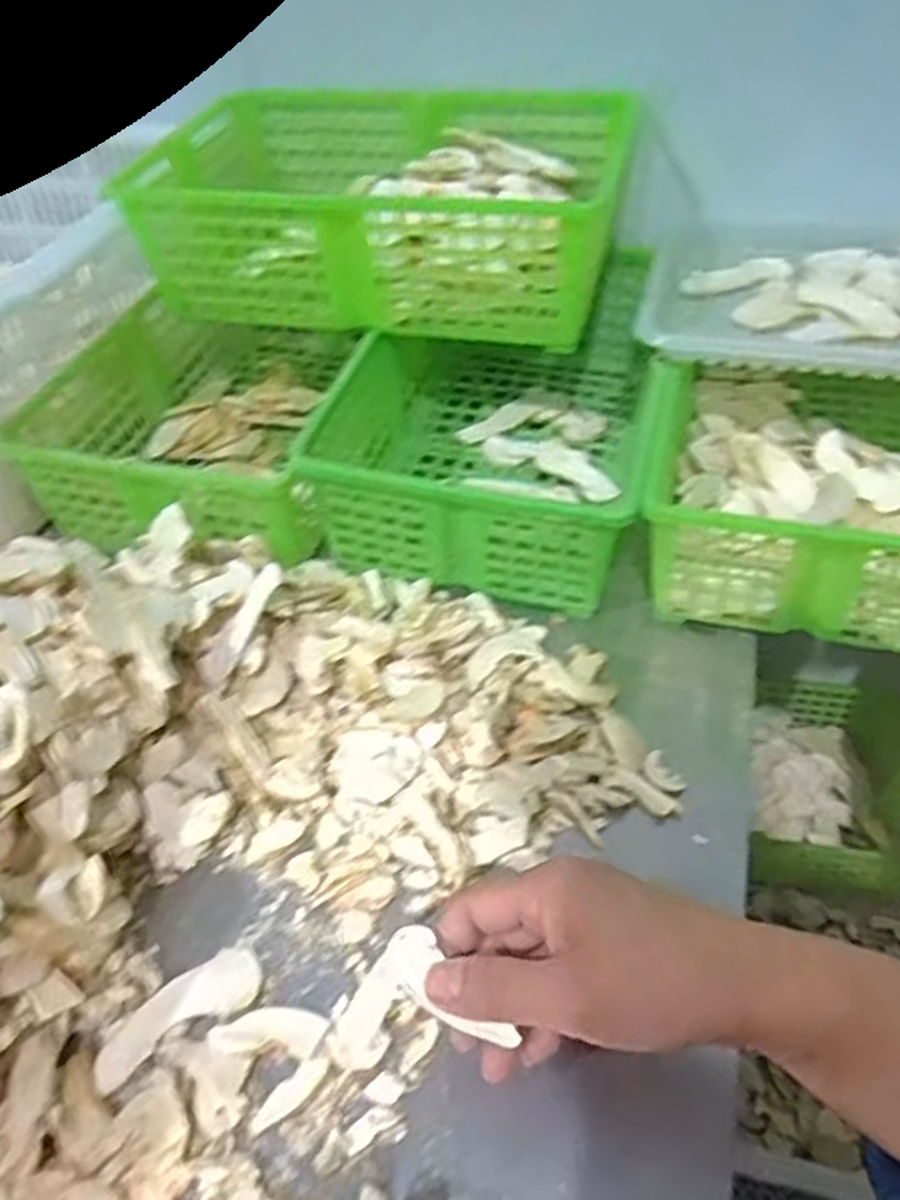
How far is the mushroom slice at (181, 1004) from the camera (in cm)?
40.8
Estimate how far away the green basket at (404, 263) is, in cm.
65.9
